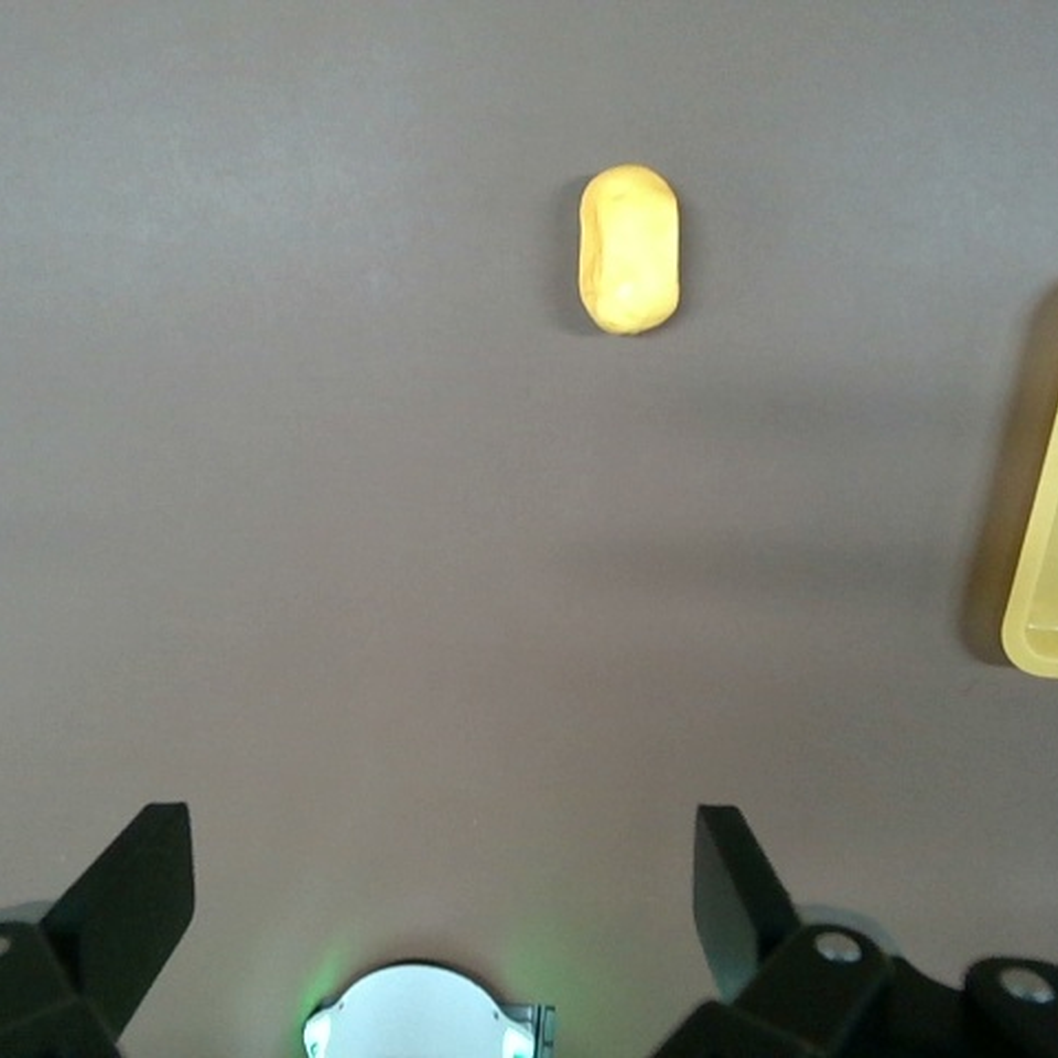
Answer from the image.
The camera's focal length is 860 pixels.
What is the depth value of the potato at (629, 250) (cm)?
~46.2 cm

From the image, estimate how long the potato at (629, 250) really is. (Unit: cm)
~9.0 cm

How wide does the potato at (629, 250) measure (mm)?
~56 mm

